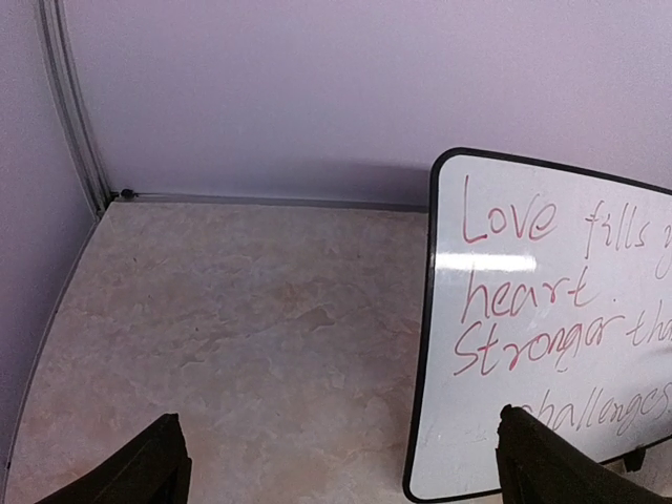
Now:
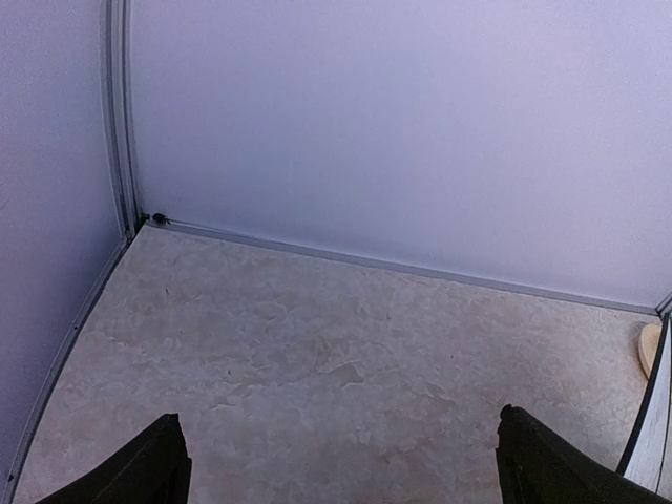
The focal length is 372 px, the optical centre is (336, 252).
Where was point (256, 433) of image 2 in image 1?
[225, 386]
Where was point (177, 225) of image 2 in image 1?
[144, 196]
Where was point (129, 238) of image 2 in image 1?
[100, 217]
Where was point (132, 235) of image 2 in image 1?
[103, 214]
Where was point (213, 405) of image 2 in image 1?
[182, 364]
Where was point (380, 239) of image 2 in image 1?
[345, 179]
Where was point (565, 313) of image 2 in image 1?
hidden
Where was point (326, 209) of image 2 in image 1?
[284, 156]
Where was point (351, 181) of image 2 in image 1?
[303, 123]
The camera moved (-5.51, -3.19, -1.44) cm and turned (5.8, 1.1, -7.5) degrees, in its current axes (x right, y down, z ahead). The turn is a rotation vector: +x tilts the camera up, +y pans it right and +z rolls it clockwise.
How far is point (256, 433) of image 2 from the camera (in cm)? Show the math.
In image 1: (225, 386)
Lens distortion: too large to triangulate
Depth ≈ 34.6 cm
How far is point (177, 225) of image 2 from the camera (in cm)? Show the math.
In image 1: (144, 196)
Lens distortion: too large to triangulate
Depth ≈ 55.9 cm
